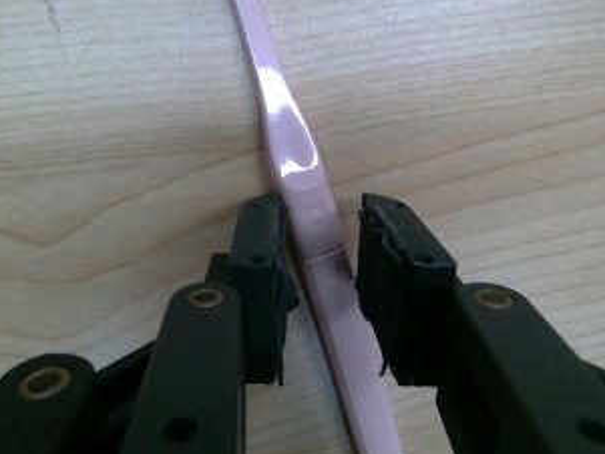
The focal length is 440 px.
Taking 20 centimetres as the threshold, is the toothbrush handle beyond it from the camera? no
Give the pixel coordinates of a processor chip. no processor chip in this image
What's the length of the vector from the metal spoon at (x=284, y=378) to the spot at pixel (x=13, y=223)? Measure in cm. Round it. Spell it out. not in view
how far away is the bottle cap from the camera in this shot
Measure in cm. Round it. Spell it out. not in view
Let me know whether the spot at pixel (x=415, y=442) is farther from the camera than 20 centimetres. no
